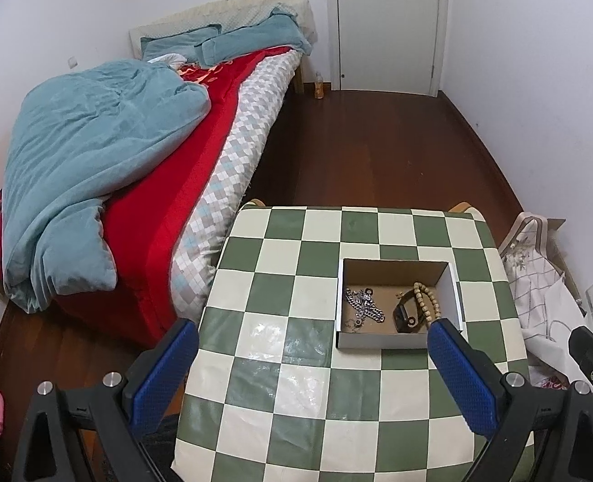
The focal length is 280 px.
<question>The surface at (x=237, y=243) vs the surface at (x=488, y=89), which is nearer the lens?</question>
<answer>the surface at (x=237, y=243)</answer>
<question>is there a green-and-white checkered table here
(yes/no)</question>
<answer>yes</answer>
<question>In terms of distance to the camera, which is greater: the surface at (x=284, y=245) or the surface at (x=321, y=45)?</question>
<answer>the surface at (x=321, y=45)</answer>
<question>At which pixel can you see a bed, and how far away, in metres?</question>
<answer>(x=137, y=167), 0.616 m</answer>
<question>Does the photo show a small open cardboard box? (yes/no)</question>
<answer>yes</answer>
